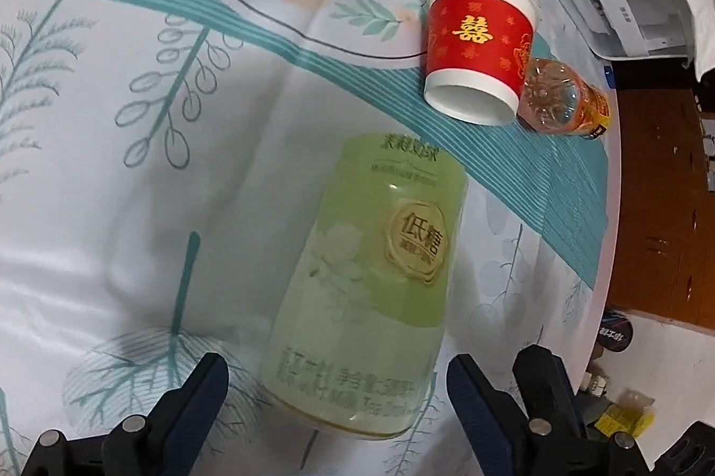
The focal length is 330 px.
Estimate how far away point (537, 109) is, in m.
0.193
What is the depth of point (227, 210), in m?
0.126
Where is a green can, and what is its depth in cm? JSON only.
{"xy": [367, 295], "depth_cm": 10.0}
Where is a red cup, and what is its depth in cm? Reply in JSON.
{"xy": [479, 50], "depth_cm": 12.0}
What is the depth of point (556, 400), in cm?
9.8
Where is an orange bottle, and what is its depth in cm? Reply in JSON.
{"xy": [561, 98], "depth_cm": 17.2}
